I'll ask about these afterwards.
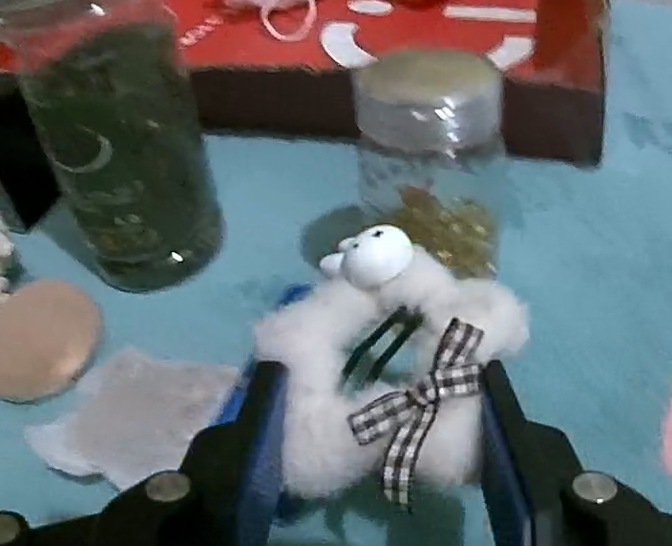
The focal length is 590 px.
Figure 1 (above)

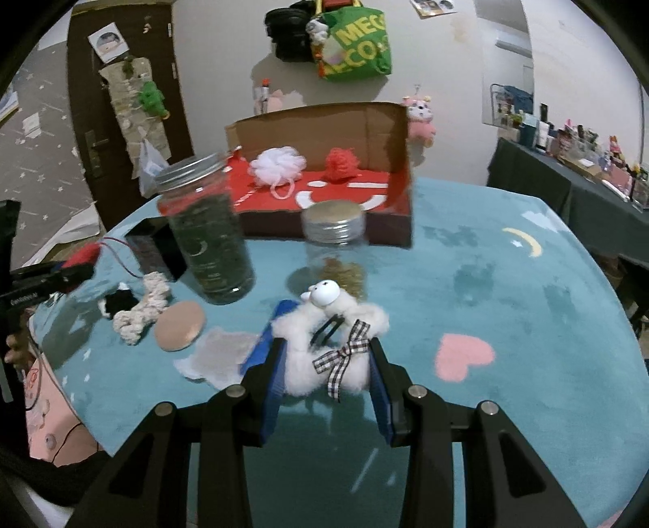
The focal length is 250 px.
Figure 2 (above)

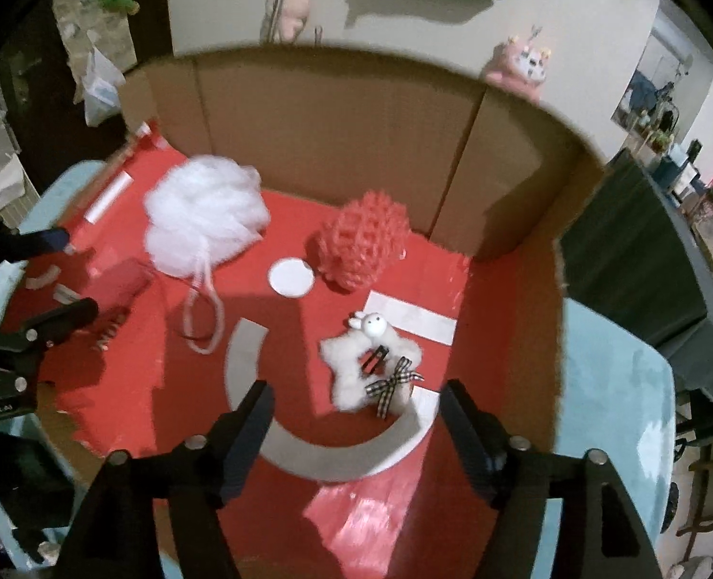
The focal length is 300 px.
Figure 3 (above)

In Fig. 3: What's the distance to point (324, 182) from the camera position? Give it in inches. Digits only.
8.8

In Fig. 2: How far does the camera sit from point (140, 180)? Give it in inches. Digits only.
39.1

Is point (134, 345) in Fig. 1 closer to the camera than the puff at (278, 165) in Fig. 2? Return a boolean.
True

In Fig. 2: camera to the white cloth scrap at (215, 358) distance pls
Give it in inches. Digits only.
6.3

